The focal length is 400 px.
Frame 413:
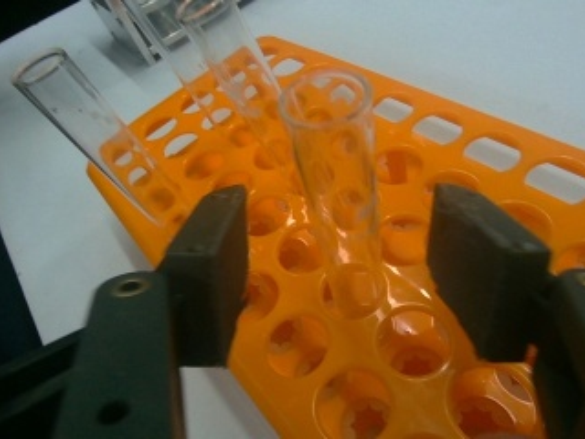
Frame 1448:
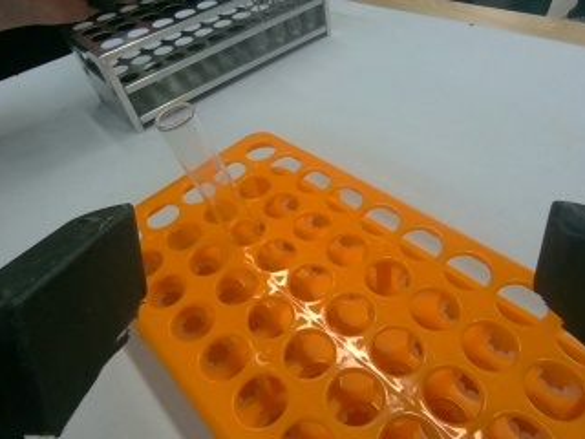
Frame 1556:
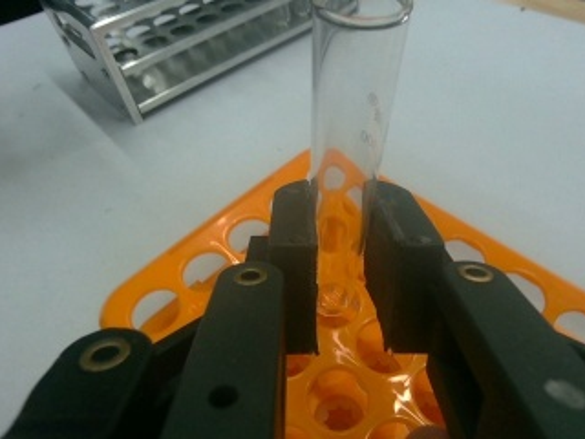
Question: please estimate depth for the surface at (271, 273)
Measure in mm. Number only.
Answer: 74

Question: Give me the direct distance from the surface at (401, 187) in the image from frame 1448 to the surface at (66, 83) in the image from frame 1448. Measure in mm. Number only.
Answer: 419

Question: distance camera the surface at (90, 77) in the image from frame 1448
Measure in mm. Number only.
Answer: 394

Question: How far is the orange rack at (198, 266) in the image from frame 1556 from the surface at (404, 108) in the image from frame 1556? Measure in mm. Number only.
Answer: 194

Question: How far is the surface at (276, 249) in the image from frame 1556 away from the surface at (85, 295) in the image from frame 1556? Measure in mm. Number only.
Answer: 170

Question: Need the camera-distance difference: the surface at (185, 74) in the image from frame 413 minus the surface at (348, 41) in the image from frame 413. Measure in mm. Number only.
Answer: -140

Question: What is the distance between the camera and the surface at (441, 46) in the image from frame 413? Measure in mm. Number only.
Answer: 255

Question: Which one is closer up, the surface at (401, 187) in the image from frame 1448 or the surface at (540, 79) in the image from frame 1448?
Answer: surface at (401, 187) in the image from frame 1448

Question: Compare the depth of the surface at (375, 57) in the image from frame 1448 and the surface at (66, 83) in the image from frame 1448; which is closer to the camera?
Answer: surface at (375, 57) in the image from frame 1448

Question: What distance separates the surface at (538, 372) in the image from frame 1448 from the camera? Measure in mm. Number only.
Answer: 128

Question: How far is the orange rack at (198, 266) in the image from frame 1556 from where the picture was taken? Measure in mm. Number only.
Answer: 162

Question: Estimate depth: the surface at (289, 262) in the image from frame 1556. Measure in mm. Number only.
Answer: 77

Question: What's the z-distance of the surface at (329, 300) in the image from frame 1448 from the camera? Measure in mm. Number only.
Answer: 157

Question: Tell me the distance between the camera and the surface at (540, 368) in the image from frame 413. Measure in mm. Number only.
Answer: 66

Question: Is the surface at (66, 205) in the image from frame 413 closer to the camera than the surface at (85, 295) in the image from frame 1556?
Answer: no

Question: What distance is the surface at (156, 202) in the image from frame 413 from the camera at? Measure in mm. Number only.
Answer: 153

